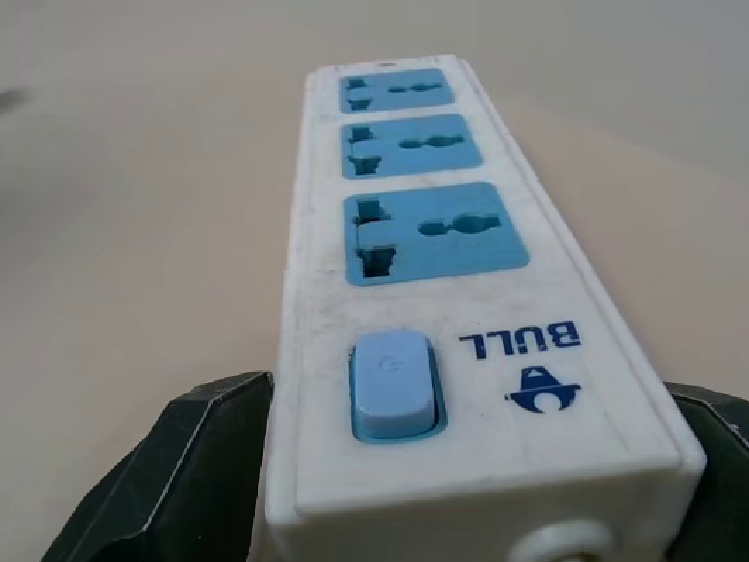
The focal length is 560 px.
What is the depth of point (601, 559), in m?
0.08
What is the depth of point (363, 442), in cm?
7.1
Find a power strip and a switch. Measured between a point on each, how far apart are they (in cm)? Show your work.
Power strip: pixel (477, 430), depth ≈ 7.3 cm
Switch: pixel (393, 390), depth ≈ 7.3 cm
Gap in the image plane ≈ 1.2 cm
Depth gap = 7.3 − 7.3 = 0.0 cm
Distance = √(gap in the image plane² + depth gap²) = √(1.2² + 0.0²) = 1.2 cm
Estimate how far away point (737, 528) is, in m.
0.07
